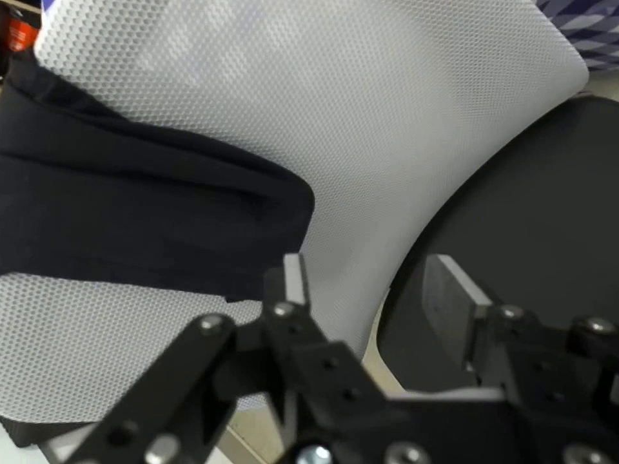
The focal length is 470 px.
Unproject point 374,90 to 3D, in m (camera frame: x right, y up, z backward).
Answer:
(0.051, 0.111, -0.375)

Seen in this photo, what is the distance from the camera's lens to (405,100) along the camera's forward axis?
0.40 metres

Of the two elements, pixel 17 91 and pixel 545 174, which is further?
pixel 545 174

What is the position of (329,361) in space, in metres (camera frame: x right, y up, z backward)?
(0.004, -0.027, -0.099)

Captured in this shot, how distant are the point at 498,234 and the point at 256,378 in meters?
0.55

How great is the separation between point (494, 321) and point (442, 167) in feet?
1.32

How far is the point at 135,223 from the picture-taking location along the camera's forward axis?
0.30 metres

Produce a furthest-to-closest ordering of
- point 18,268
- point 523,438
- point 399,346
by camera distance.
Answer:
point 399,346, point 18,268, point 523,438

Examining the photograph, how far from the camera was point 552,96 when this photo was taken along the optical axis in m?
0.52

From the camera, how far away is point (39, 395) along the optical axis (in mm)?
337

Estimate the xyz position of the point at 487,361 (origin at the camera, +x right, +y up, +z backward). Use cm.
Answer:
(4.8, -3.5, -13.2)

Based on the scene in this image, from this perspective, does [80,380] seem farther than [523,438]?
Yes

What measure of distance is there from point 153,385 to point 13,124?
22.3cm

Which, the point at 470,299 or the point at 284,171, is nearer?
the point at 470,299

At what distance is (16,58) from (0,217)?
9.1 centimetres

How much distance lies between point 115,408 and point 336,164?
33.9 cm

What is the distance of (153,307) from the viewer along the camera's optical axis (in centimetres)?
36.6

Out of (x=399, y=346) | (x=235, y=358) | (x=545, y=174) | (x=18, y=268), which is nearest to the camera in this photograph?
(x=235, y=358)

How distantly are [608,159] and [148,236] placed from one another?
1.642 ft

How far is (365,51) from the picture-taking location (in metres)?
0.34

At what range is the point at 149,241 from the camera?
31.4 cm

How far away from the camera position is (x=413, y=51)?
366 mm

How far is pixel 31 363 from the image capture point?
0.32 metres
